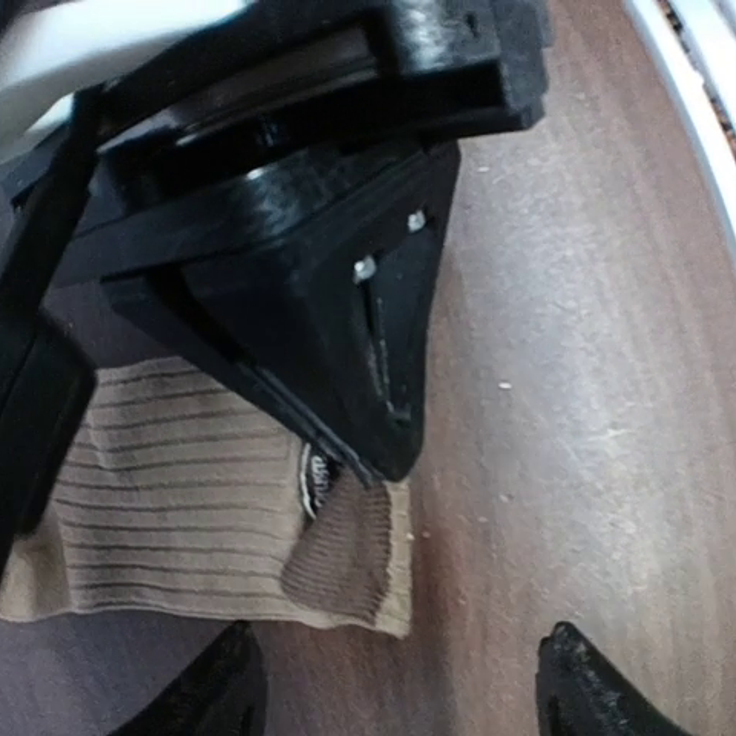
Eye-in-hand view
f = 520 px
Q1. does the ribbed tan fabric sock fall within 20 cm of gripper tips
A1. yes

